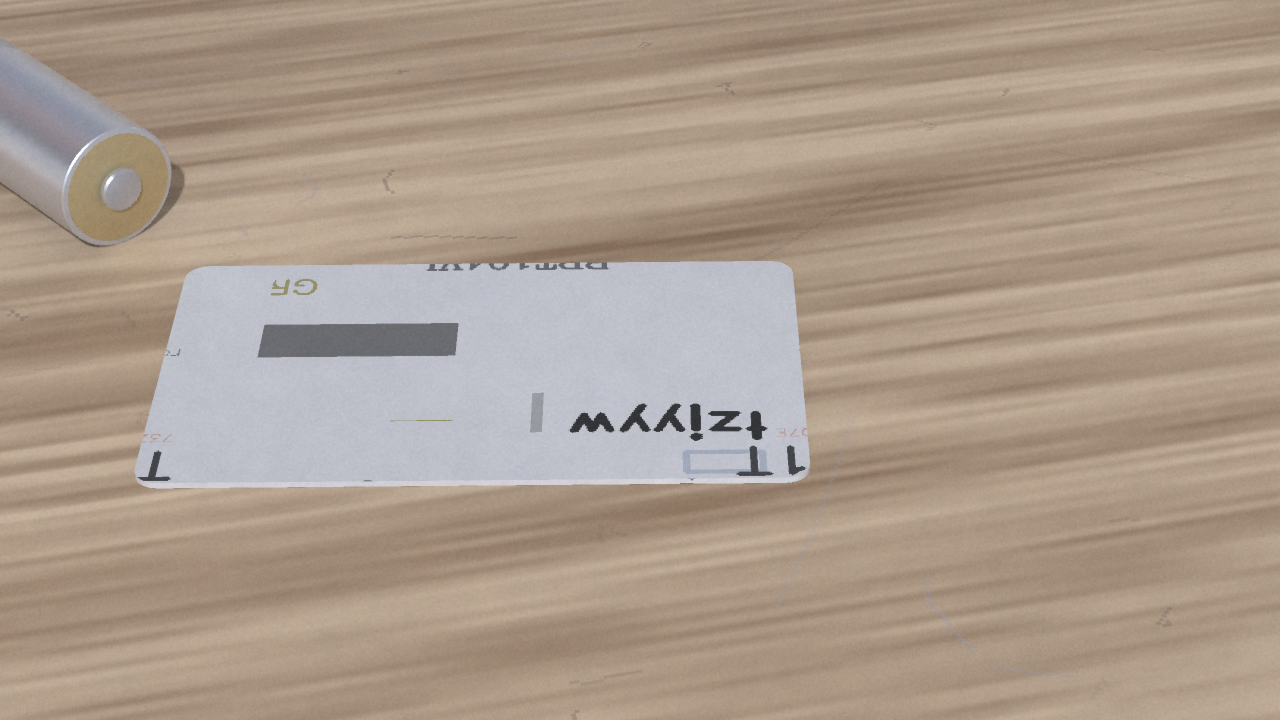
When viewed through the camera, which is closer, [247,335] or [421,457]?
[421,457]

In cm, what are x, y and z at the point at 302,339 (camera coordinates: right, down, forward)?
(-4.6, -0.3, 38.6)

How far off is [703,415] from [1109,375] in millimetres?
55

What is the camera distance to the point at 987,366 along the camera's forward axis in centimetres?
38.0

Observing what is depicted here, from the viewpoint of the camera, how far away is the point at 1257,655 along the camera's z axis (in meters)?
0.33

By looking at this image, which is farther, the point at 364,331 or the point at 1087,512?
the point at 364,331

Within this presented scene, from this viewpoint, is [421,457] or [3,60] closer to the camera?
[421,457]

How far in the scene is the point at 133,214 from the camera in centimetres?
40.9

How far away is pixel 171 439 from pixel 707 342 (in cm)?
7.3

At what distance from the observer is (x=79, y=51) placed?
464mm

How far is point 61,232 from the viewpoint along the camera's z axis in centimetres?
41.3

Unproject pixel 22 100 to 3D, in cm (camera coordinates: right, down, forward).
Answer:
(-9.0, -3.8, 41.1)

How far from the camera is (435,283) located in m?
0.40

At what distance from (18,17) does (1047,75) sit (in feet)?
0.56

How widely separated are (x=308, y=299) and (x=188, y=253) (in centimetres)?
2.4

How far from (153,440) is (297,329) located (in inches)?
1.23

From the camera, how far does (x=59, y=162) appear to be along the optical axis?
0.40 m

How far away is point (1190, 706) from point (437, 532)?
9.4 cm

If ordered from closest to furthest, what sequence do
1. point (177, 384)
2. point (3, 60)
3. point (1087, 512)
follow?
1. point (1087, 512)
2. point (177, 384)
3. point (3, 60)

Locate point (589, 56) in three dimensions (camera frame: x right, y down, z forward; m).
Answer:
(-0.008, -0.049, 0.460)

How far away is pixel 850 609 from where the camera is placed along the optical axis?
33.5 cm

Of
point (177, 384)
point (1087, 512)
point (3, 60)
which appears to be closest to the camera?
point (1087, 512)

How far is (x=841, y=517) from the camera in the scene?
0.35m
